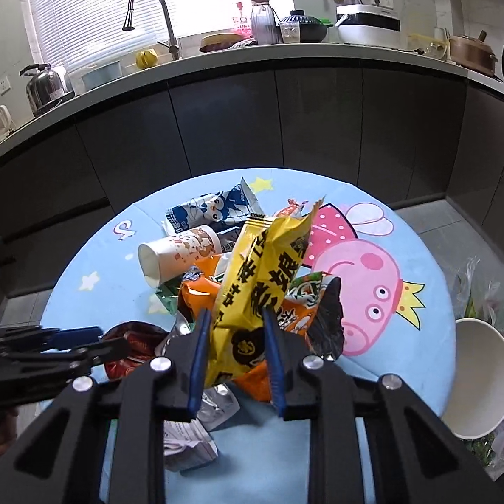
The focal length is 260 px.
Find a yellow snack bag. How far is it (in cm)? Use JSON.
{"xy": [263, 271], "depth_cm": 11.8}
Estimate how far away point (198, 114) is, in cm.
75.4
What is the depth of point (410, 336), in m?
0.211
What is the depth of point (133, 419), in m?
0.052
